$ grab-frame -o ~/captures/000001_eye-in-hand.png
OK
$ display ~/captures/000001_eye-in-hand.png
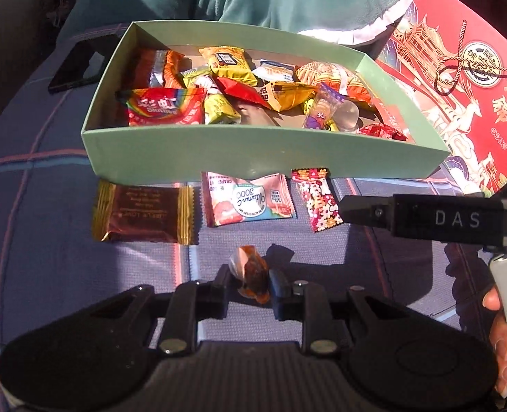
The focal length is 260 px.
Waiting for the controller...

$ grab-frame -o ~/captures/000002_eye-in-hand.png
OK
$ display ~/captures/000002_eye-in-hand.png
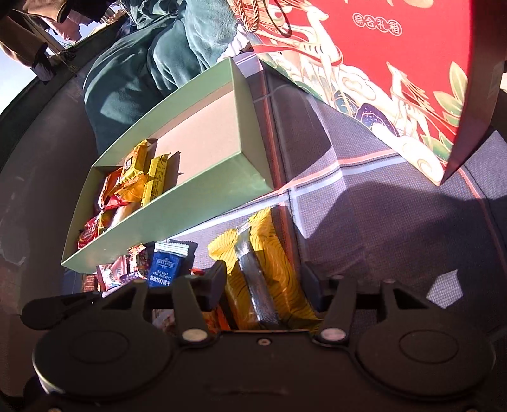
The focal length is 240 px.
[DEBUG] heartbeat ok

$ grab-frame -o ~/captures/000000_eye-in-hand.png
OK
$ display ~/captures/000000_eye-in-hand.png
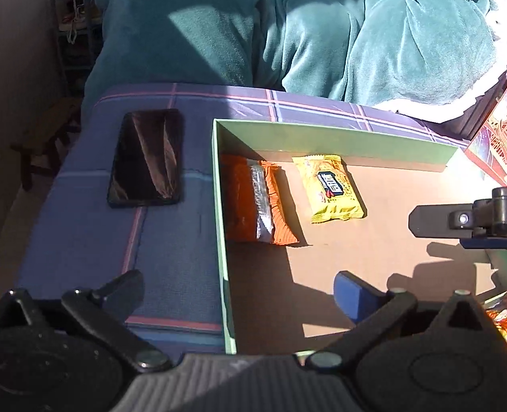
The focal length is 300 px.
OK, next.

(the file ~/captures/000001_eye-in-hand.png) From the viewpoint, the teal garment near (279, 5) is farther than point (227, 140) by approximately 28.2cm.
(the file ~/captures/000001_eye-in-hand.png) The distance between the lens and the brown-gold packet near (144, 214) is 16.6cm.
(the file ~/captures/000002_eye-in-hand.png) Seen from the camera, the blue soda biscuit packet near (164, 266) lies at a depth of 22.1cm.
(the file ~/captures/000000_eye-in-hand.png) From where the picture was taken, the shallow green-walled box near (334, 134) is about 33.6cm away.
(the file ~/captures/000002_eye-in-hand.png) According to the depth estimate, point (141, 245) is 25.6cm from the camera.
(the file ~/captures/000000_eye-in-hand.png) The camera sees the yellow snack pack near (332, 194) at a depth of 31.0cm.
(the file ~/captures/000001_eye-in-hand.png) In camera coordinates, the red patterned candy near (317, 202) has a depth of 20.5cm.
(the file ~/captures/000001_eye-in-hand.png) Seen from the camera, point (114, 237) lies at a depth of 15.4cm.
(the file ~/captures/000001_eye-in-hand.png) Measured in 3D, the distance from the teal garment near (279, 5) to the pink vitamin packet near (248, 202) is 52.9cm.
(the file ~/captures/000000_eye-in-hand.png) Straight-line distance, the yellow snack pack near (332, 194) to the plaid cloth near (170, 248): 17.4cm.
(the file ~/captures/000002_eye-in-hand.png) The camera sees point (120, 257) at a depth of 27.3cm.
